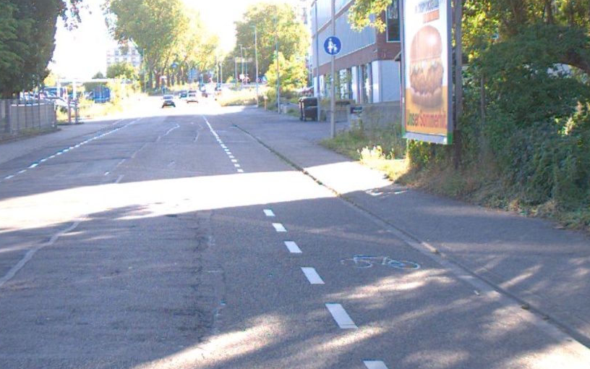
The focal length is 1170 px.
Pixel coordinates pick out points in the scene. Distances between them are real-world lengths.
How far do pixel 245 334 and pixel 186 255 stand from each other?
4.08 metres

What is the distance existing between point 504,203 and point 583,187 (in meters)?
1.12

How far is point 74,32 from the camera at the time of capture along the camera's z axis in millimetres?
55799

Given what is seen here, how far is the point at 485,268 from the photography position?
11.3m

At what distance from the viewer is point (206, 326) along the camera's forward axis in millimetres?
8043

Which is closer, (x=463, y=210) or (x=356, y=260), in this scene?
(x=356, y=260)

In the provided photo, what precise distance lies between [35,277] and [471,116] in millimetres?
10403

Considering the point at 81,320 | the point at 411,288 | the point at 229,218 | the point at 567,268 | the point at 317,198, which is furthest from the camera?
the point at 317,198

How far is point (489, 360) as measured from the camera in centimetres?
714

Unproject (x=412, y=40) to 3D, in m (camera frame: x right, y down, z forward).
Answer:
(2.22, -2.59, 22.14)

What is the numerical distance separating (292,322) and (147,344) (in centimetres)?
133

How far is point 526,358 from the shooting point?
290 inches

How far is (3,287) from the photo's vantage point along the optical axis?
373 inches

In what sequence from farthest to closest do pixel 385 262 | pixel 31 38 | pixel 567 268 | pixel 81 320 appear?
pixel 31 38
pixel 385 262
pixel 567 268
pixel 81 320

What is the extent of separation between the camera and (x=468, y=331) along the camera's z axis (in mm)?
8165

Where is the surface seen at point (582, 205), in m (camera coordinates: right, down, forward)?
(3.58, 0.23, 14.89)

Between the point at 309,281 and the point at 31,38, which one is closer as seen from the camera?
the point at 309,281

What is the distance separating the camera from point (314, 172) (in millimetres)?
27639

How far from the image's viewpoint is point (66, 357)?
23.7 feet

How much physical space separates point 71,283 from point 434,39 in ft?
39.3

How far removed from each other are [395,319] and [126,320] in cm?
192

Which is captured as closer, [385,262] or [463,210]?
[385,262]

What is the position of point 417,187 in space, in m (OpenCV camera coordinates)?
(2.19, 0.04, 21.19)
